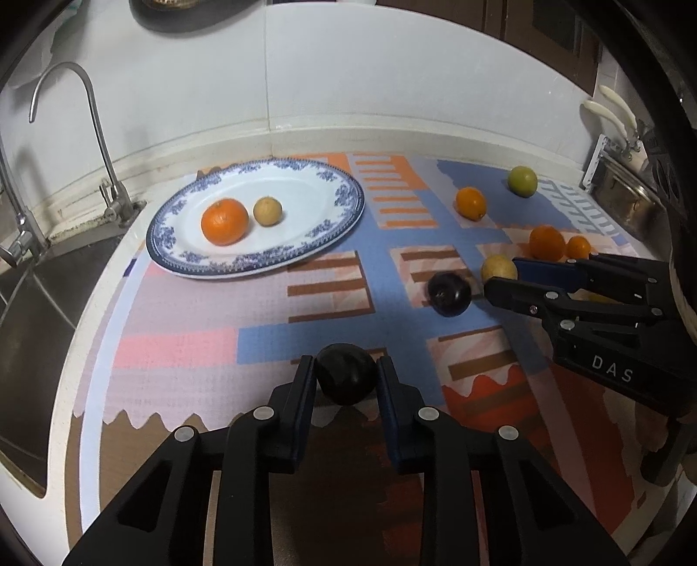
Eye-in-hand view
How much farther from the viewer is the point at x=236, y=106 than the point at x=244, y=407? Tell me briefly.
My estimate is 16.1 cm.
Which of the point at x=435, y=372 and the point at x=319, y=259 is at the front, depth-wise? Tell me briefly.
The point at x=435, y=372 is nearer.
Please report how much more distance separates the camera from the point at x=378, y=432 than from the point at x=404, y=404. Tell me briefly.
About 3.4 cm.
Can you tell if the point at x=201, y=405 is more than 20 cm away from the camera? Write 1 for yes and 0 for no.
0
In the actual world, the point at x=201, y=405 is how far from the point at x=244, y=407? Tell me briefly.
It's about 2.5 cm.
